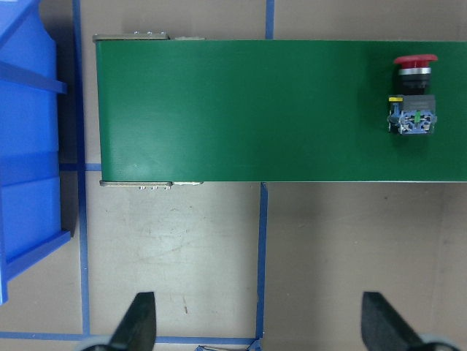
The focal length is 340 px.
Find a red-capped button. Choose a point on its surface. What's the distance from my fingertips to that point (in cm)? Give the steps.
Where the fingertips would meet: at (261, 298), depth ~ 16.0 cm
Red-capped button: at (414, 61), depth ~ 34.6 cm
Ahead = object depth - fingertip depth = 34.6 - 16.0 = 18.6 cm
Right of the fingertips ~ 17.0 cm
Down from the fingertips ~ -17.5 cm
Distance = sqrt(ahead**2 + right**2 + down**2) = sqrt(18.6**2 + 17.0**2 + (-17.5)**2) = 30.7 cm
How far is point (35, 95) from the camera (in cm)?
37.3
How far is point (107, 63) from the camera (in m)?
0.358
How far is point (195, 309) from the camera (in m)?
0.466
